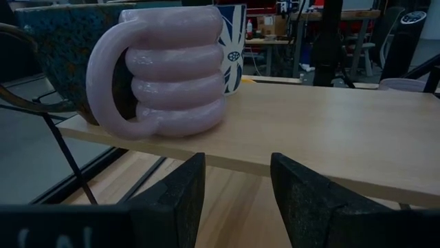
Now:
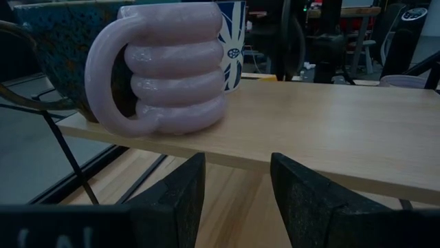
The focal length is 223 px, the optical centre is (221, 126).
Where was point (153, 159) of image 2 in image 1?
[153, 161]
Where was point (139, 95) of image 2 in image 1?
[139, 98]
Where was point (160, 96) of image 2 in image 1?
[160, 98]
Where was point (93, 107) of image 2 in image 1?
[93, 110]
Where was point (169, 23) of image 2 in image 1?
[170, 26]
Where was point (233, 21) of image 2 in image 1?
[233, 24]
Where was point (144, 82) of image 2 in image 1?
[144, 85]
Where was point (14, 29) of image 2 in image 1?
[15, 32]
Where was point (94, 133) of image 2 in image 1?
[94, 136]
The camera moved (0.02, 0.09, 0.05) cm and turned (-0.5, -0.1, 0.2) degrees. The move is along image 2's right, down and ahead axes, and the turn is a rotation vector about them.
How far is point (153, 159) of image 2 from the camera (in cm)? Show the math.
Match in image 1: (153, 161)
Lens distortion: small
Corrected for the turn = (153, 161) rotated by (0.5, 0.1, -0.2) degrees = (154, 159)
Shift in x = 154 - 153 = 1 px, too small to triangulate
Depth ≈ 40.7 cm
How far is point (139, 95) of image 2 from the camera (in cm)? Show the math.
Match in image 1: (139, 98)
Lens distortion: small
Corrected for the turn = (139, 98) rotated by (0.5, 0.1, -0.2) degrees = (139, 96)
Shift in y = 96 - 95 = 1 px, too small to triangulate
Depth ≈ 18.8 cm
